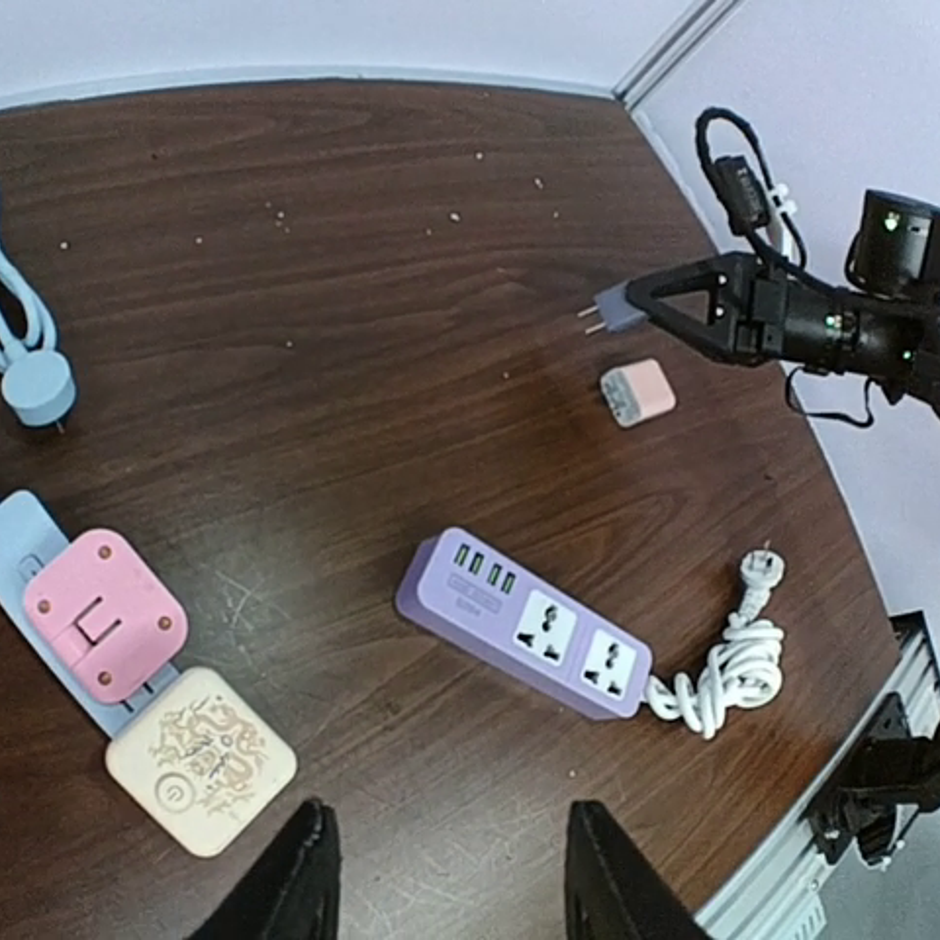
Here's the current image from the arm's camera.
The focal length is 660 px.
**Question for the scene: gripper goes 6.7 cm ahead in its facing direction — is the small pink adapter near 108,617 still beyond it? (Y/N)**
Y

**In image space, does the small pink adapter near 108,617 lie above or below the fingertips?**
The small pink adapter near 108,617 appears above the fingertips in the image.

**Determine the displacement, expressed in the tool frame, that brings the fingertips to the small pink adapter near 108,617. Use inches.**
Go 5.7 in left, 2.6 in down and 5.5 in forward.

